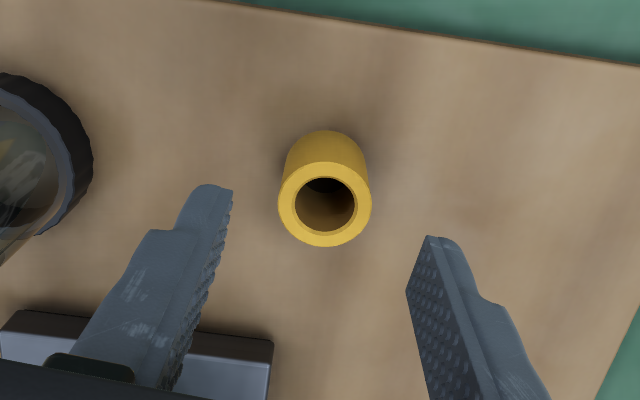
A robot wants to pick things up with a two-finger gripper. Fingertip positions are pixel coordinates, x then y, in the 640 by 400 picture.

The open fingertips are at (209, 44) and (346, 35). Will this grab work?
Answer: No

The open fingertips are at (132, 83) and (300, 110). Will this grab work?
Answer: No

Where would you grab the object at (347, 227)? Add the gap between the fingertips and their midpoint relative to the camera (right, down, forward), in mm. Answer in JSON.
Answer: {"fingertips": [[252, 175], [397, 178]], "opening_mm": 52, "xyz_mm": [2, -8, 193]}

